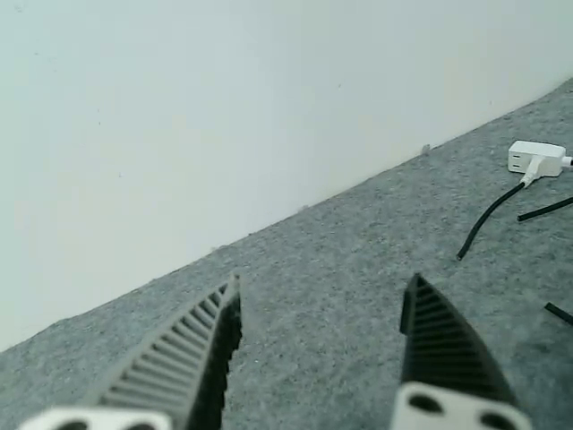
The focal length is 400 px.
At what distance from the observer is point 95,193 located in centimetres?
39.8

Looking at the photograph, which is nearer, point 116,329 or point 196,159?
point 116,329

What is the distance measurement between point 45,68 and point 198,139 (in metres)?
0.144

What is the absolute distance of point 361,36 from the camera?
45.0 centimetres

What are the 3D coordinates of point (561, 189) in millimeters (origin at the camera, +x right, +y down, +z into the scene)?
(277, -28, 403)

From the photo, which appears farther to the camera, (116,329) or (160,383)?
(116,329)

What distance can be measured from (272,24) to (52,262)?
0.325 m

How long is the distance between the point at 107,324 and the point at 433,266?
0.301 meters

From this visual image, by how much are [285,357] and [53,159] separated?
275 millimetres

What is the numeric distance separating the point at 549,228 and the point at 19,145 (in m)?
0.476

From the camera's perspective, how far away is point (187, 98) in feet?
1.314

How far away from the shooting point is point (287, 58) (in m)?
0.426

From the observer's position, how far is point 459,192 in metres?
0.443

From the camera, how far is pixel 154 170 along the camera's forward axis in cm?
41.2

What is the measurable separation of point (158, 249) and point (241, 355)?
7.18 inches

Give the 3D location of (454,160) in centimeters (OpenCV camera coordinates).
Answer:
(21.3, -7.1, 50.7)

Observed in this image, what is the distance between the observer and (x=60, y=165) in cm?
37.7

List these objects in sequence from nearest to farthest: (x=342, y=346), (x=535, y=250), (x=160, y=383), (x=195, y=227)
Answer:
(x=160, y=383), (x=342, y=346), (x=535, y=250), (x=195, y=227)

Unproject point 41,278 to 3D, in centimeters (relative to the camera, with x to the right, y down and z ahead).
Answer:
(-24.2, 6.1, 40.3)

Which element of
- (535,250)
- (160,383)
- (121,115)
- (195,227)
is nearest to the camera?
(160,383)

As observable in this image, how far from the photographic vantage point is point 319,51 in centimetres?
43.6

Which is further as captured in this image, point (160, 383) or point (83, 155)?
point (83, 155)

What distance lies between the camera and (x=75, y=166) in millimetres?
382
